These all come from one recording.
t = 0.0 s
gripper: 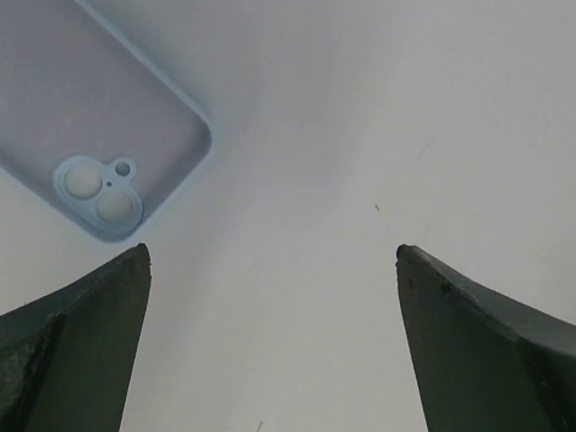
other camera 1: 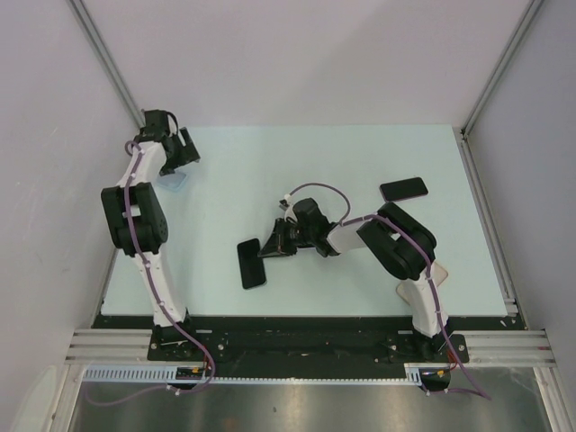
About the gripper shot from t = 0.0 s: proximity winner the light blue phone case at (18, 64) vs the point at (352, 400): the light blue phone case at (18, 64)
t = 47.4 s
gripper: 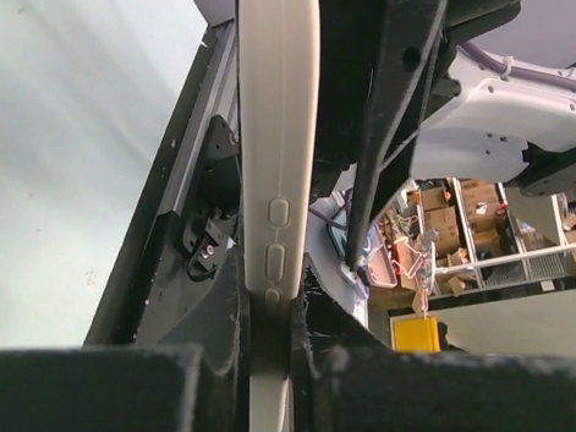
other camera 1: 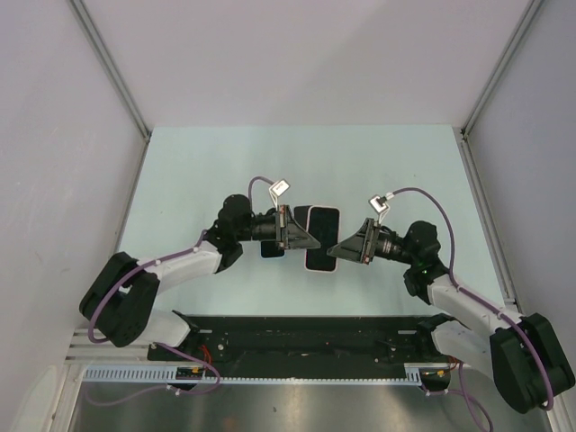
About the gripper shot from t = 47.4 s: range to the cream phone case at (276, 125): 77 millimeters
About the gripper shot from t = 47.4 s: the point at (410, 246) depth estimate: 4126 millimeters
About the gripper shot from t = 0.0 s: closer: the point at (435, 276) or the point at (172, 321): the point at (435, 276)
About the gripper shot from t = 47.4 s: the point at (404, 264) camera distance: 4076 millimeters
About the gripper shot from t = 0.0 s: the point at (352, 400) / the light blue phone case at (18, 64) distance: 235 millimeters
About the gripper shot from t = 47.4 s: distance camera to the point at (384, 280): 950 millimeters
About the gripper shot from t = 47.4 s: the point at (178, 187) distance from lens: 469 millimeters
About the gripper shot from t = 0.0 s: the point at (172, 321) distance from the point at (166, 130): 93 millimeters
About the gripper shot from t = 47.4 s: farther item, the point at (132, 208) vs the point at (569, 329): the point at (569, 329)
